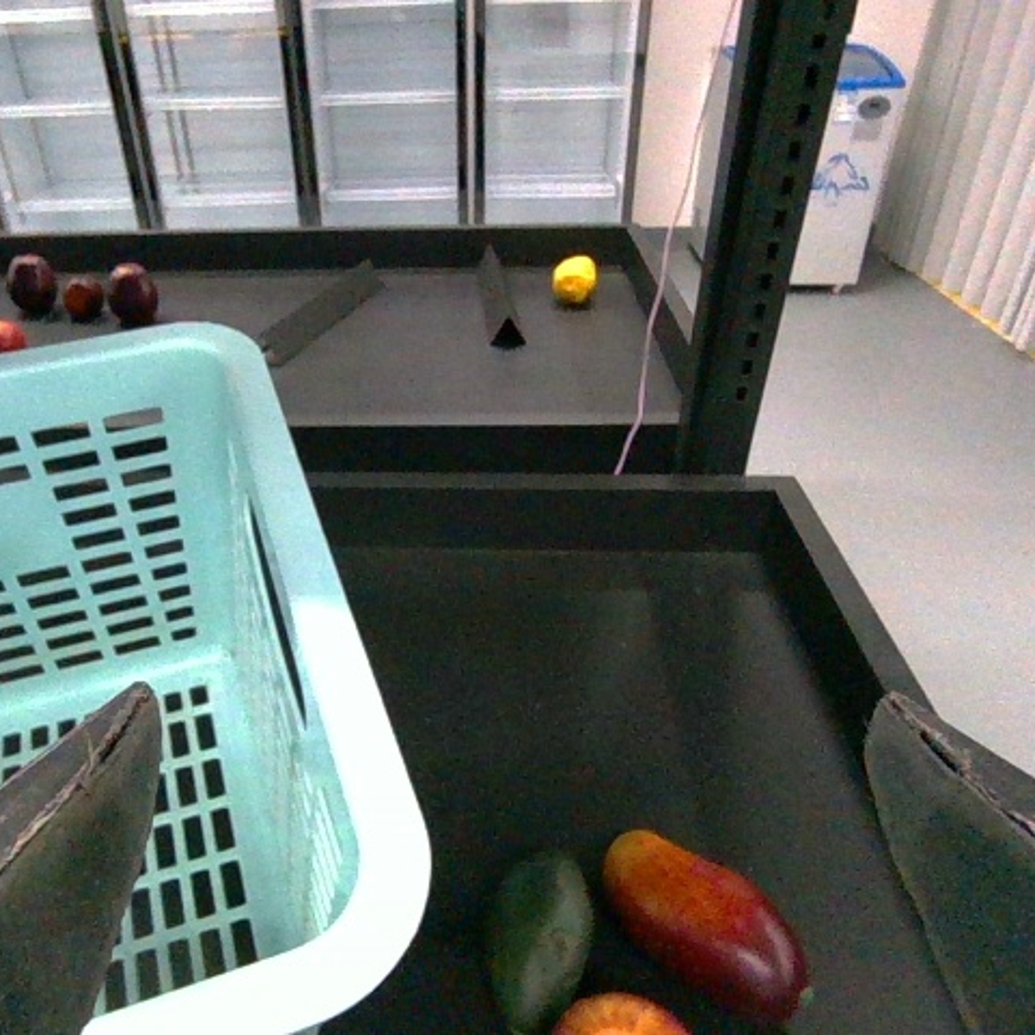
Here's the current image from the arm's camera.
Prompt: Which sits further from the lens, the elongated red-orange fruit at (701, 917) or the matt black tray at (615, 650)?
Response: Of the matt black tray at (615, 650) and the elongated red-orange fruit at (701, 917), the one farther from the camera is the matt black tray.

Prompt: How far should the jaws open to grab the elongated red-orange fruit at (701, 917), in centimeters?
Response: The elongated red-orange fruit at (701, 917) has a width of 6.2 centimeters.

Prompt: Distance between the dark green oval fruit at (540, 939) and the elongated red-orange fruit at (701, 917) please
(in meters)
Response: The 3D distance between the dark green oval fruit at (540, 939) and the elongated red-orange fruit at (701, 917) comes to 0.089 meters.

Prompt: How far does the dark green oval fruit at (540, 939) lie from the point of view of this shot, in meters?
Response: In camera coordinates, the dark green oval fruit at (540, 939) has a depth of 0.459 meters.

